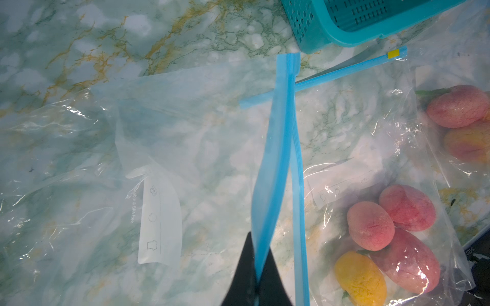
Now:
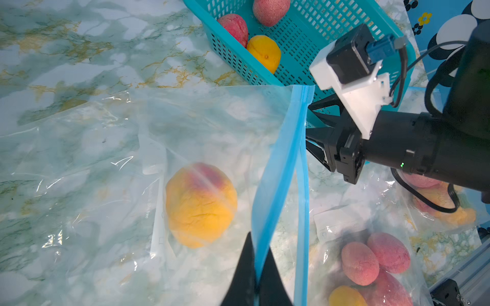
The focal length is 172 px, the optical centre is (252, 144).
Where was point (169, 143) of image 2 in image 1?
[111, 151]
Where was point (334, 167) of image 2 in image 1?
moved
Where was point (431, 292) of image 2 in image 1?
[470, 247]
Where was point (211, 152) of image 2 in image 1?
[165, 148]
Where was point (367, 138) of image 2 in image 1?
moved
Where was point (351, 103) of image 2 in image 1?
moved
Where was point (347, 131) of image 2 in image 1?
moved
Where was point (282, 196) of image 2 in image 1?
moved
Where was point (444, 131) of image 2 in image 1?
moved
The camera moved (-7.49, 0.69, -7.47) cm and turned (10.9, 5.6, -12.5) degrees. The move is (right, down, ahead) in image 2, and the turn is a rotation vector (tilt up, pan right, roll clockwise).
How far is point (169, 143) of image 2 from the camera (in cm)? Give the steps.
Match in image 1: (111, 151)
Lens distortion: small
With the camera's turn undone = (111, 151) rotated by (-10.9, -5.6, 12.5) degrees = (77, 150)
Disparity in x = 77 - 169 = -92 px
Pixels from centre = 77 - 252 = -175 px
Depth = (focal length × move right - pixels from centre × move ahead) / disparity = (172 × (-7.49) - (-175) × (-7.47)) / (-92) = (-1288.28 - 1307.25) / (-92) = -2595.53 / (-92) = 28.2 cm
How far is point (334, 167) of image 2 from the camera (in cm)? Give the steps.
Match in image 1: it moved, so can't triangulate
Estimated depth ≈ 20.6 cm
